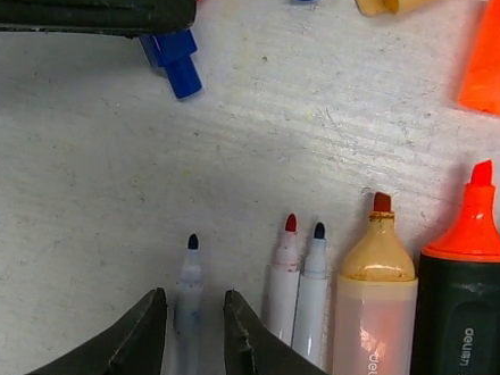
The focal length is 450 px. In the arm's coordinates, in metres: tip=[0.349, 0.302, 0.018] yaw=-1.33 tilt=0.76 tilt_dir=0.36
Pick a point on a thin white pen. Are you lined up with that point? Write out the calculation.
Thin white pen: pixel (183, 342)
Going straight down, the gripper lands at: (193, 302)
Error right in the image ≈ -0.004 m
Error up in the image ≈ -0.015 m
Image right, in the arm's axes = (cos(yaw), sin(yaw)) = (cos(-1.33), sin(-1.33)) = (0.238, -0.971)
Image up, in the arm's axes = (-sin(yaw), cos(yaw)) = (0.971, 0.238)
Move = error right × image right + error up × image up = -0.004 × (0.238, -0.971) + (-0.015) × (0.971, 0.238) = (-0.016, 0.000) m
Target = tip + move = (0.349, 0.302) + (-0.016, 0.000) = (0.333, 0.302) m
Distance to move = √((-0.016)² + 0.000²) = 0.016 m
Lined up (within 0.02 m)? 0.016 < 0.02, so yes
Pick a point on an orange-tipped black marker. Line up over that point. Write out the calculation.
Orange-tipped black marker: pixel (468, 268)
Going straight down, the gripper lands at: (193, 302)
Error right in the image ≈ 0.081 m
Error up in the image ≈ 0.015 m
Image right, in the arm's axes = (cos(yaw), sin(yaw)) = (cos(-1.33), sin(-1.33)) = (0.238, -0.971)
Image up, in the arm's axes = (-sin(yaw), cos(yaw)) = (0.971, 0.238)
Move = error right × image right + error up × image up = 0.081 × (0.238, -0.971) + 0.015 × (0.971, 0.238) = (0.034, -0.075) m
Target = tip + move = (0.349, 0.302) + (0.034, -0.075) = (0.383, 0.227) m
Distance to move = √(0.034² + (-0.075)²) = 0.082 m
Lined up before the move (within 0.02 m)? 0.082 ≥ 0.02, so no
